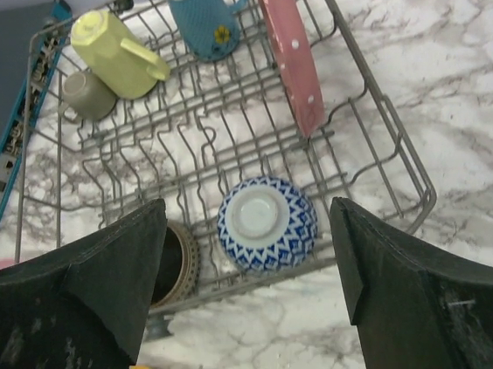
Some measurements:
<question>If I drag the yellow mug seen at x=116, y=55 straight toward the blue mug seen at x=204, y=11, which way does it move in the image, right or left?</question>
<answer>right</answer>
<question>Which of the grey-green mug seen at x=88, y=94 or the blue mug seen at x=204, y=11 would come nearer the other if slid rightward in the camera's view?</question>
<answer>the grey-green mug</answer>
